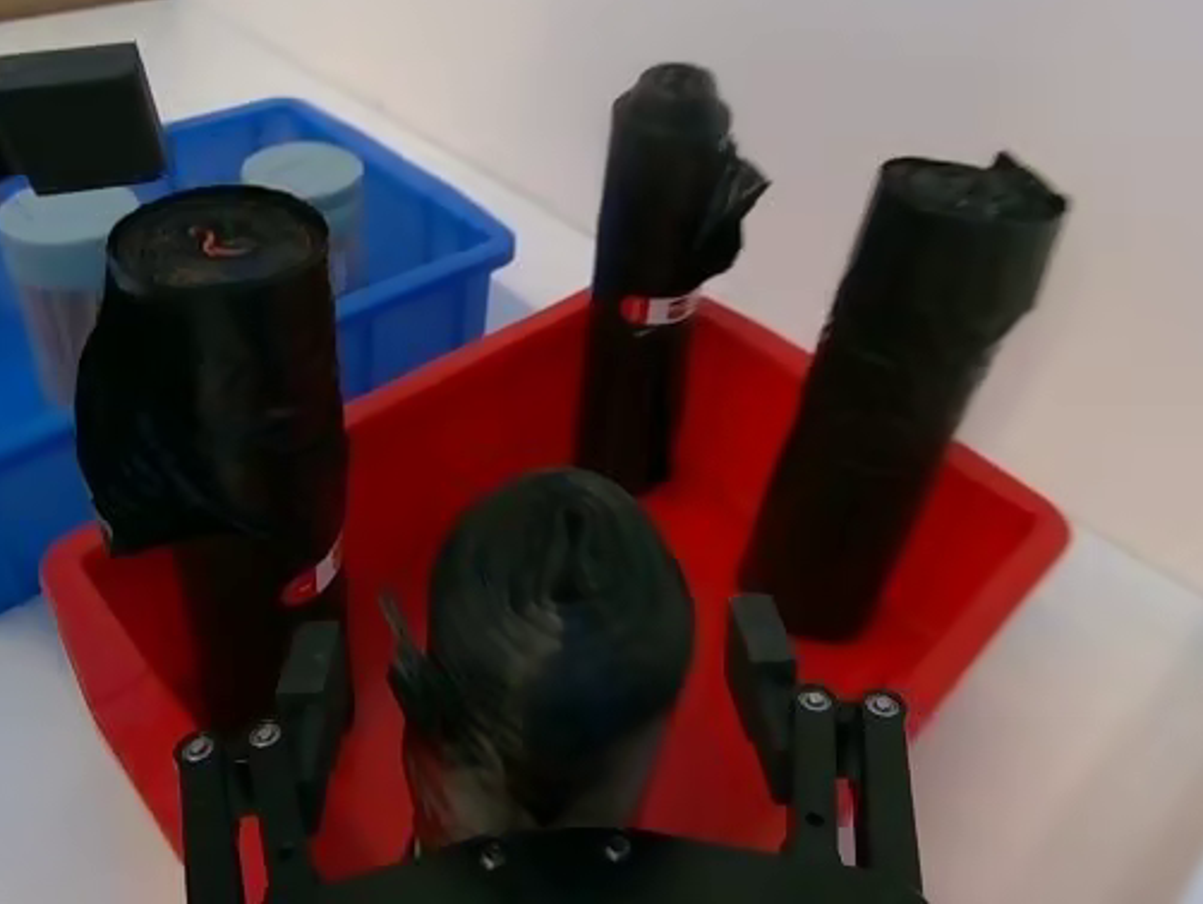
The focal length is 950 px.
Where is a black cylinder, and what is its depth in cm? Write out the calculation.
Position in the image: (952, 255)
Endpoints: (814, 364), (963, 417)
Size in pixels = √((963 - 814)² + (417 - 364)²) = 158 px
True size ≈ 4.2 cm
Depth = focal length × true size / size in pixels = 950 × 4.2 / 158 = 25.3 cm
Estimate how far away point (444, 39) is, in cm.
55.4
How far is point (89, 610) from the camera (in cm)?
22.4
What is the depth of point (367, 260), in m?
0.449
